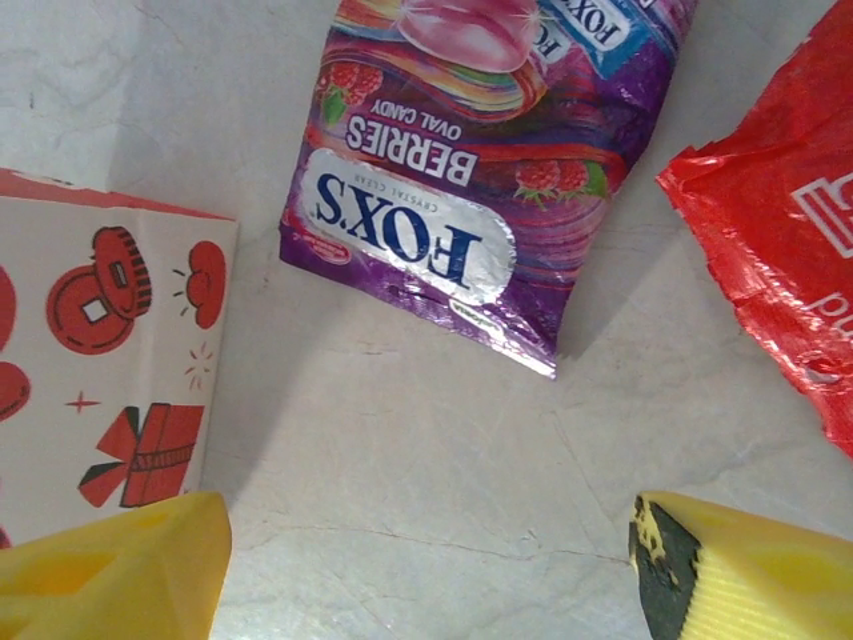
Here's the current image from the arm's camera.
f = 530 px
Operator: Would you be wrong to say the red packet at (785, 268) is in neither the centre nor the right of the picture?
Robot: yes
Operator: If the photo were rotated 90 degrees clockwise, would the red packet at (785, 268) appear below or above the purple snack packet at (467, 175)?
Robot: below
